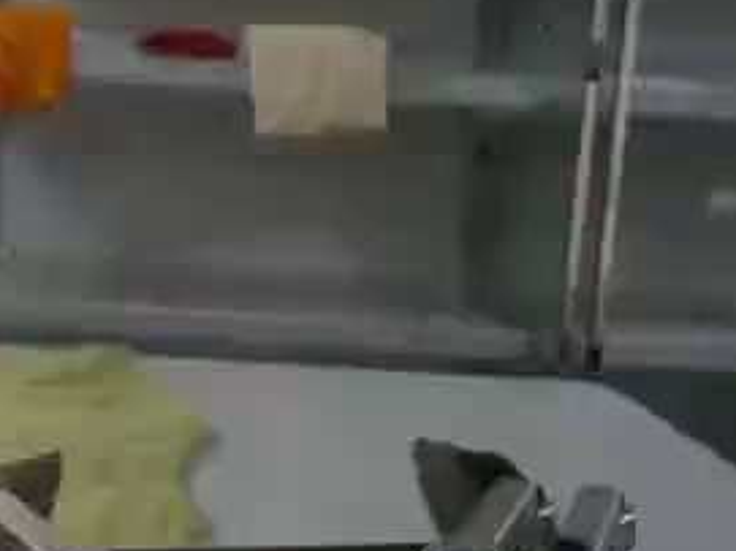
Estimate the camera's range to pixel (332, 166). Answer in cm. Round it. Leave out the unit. 166
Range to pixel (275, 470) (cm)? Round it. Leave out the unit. 53
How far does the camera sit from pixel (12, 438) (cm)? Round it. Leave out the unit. 53
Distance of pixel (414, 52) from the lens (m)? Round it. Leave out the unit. 1.67
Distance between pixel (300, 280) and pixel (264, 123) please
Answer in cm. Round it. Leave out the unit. 42
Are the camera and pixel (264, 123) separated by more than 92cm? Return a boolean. True
